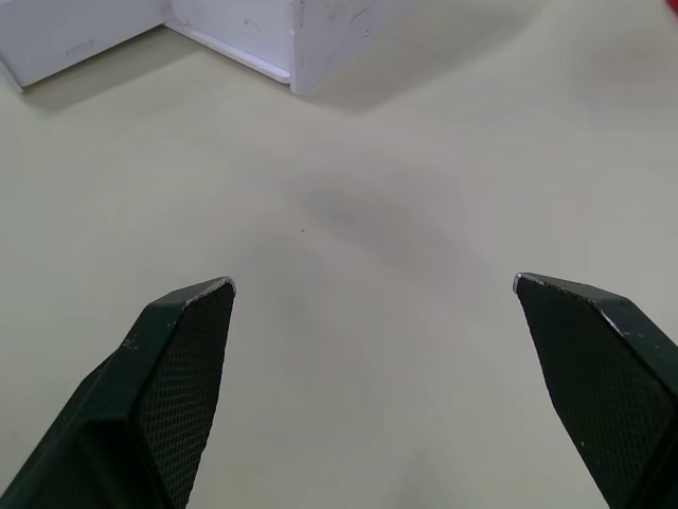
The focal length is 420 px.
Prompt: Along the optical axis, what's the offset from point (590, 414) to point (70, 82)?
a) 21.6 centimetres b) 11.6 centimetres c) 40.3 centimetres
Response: a) 21.6 centimetres

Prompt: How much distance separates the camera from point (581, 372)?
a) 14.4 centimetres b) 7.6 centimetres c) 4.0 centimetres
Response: b) 7.6 centimetres

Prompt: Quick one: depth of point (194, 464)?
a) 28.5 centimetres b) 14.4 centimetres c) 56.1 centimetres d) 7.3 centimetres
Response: d) 7.3 centimetres

